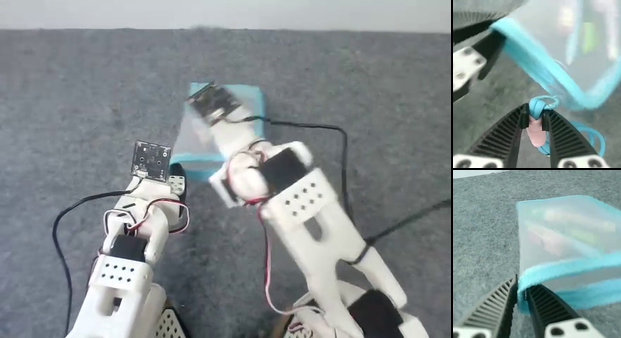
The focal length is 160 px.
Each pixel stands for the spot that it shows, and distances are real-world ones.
The distance of the spot at pixel 580,54 from the spot at pixel 551,110 is about 14 centimetres.
The distance between the camera and the spot at pixel 580,54 comes out to 24 centimetres.
Between the pouch @ 584,42 and the spot at pixel 508,7, the distance is 13 centimetres.
In this image, the depth of the pouch @ 584,42 is roughly 25 centimetres.
